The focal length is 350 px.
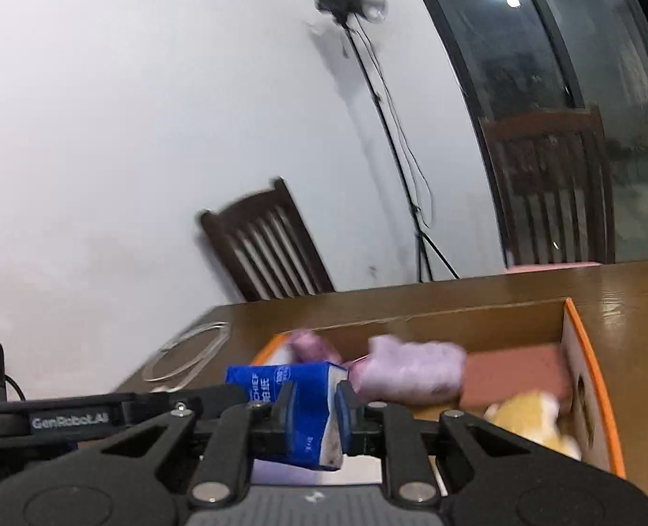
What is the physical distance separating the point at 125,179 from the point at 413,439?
0.844 m

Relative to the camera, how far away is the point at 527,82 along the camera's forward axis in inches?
55.38

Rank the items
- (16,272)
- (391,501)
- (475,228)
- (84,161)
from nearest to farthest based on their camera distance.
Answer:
(391,501), (16,272), (84,161), (475,228)

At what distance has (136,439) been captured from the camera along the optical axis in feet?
0.218

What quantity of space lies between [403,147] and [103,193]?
56.34 inches

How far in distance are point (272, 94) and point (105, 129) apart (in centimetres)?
73.6

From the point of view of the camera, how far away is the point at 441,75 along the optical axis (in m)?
1.506

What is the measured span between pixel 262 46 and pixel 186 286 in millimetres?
1046

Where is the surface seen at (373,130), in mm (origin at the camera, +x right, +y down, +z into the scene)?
(262, -714, 1774)

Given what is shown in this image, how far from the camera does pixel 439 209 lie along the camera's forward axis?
5.888 feet

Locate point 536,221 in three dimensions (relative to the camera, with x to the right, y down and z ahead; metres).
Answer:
(0.692, -0.155, 0.998)

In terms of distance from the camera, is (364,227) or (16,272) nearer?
(16,272)

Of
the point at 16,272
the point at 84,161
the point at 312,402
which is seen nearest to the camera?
the point at 312,402

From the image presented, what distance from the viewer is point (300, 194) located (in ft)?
4.287

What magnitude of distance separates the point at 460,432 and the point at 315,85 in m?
1.725

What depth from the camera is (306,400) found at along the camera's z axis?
14.4cm

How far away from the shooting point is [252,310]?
74.8 cm

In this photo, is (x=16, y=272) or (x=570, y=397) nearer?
(x=570, y=397)

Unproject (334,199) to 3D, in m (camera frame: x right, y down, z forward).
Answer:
(0.046, -0.275, 1.517)

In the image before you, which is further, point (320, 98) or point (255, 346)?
point (320, 98)

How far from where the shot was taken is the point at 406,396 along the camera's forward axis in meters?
0.307

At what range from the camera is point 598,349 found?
28.1cm

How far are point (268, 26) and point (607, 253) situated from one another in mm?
1570
